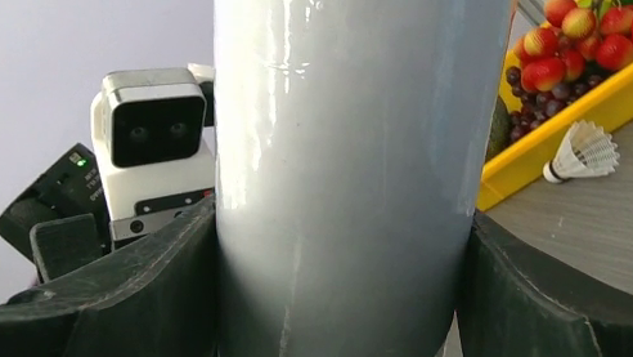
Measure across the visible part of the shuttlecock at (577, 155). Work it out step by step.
Real size ≈ 5.3 cm
Edges: (561, 145), (605, 174)
Size in the image = sqrt((605 - 561)^2 + (174 - 145)^2) = 53 px
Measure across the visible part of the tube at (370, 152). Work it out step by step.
Real size ≈ 5.4 cm
Edges: (218, 152), (484, 152)
Size in the image = 484 - 218 = 266 px
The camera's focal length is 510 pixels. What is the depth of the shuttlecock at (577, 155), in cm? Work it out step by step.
Distance = focal length * real size / size in the image = 510 * 5.3 / 53 = 51.0 cm
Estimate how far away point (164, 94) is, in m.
0.23
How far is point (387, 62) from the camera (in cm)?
8.4
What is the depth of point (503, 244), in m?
0.11
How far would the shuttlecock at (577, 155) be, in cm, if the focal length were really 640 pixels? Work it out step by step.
Distance = focal length * real size / size in the image = 640 * 5.3 / 53 = 64.0 cm
